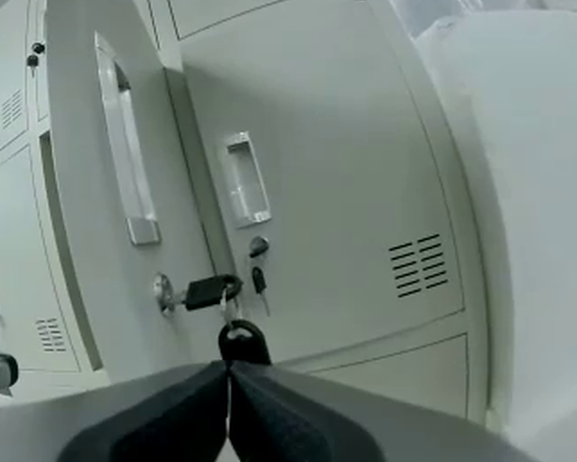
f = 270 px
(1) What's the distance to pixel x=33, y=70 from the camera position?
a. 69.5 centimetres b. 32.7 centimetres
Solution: b
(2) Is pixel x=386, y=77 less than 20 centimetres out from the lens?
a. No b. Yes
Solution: a
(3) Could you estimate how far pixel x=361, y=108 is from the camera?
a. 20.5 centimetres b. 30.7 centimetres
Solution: b
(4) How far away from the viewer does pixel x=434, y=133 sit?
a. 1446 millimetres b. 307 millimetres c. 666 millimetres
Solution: b
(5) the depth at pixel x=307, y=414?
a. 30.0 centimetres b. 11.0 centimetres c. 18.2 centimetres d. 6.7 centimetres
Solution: d
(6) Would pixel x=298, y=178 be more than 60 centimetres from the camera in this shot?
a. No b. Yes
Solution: a
